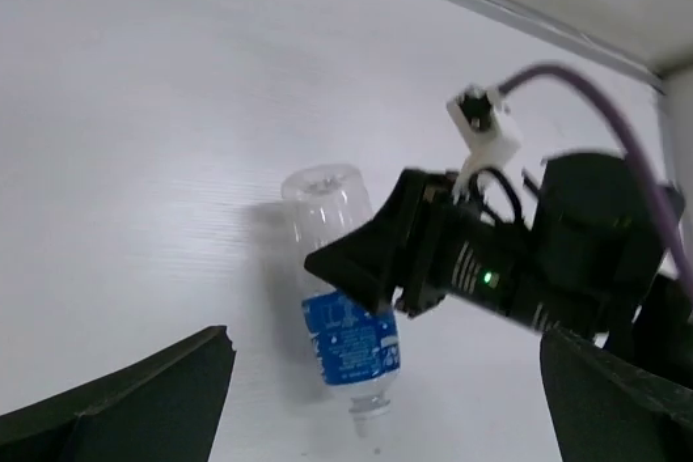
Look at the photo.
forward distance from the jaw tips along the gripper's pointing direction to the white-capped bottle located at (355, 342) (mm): 121
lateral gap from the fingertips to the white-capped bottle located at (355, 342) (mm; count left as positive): +30
